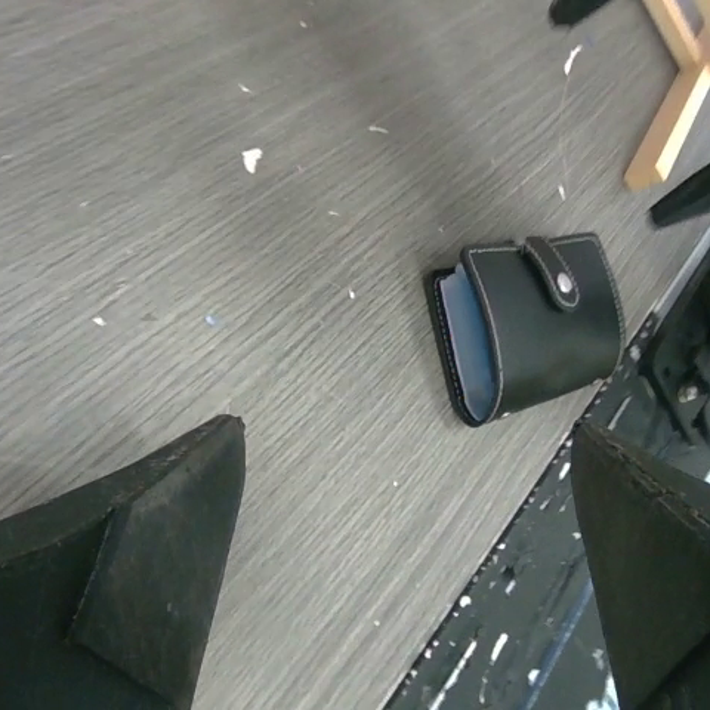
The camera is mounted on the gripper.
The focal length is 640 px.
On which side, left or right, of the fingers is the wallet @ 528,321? Right!
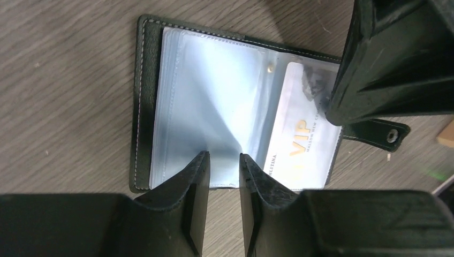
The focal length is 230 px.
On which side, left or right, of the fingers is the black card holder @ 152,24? Left!
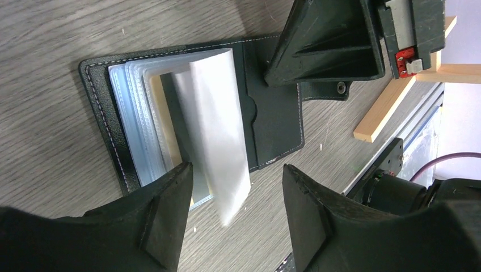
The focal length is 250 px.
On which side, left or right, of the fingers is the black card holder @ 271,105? Right!
